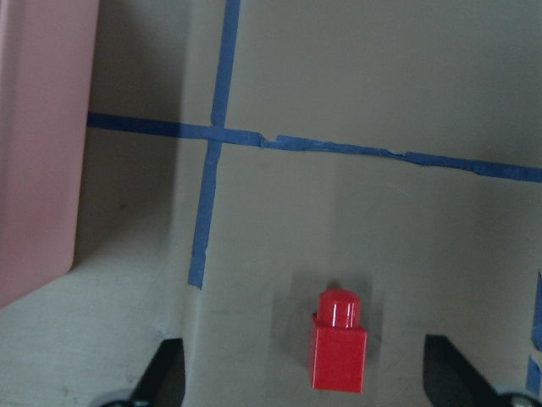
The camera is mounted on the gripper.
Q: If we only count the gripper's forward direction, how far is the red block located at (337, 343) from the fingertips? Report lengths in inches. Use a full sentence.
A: The forward offset of the red block located at (337, 343) from the gripper's fingertips along the approach axis is 2.9 in.
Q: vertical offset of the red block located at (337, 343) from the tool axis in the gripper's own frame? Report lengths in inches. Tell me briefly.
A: Move 1.4 in down.
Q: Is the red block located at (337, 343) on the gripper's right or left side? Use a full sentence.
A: Relative to the end effector, the red block located at (337, 343) falls on the right.
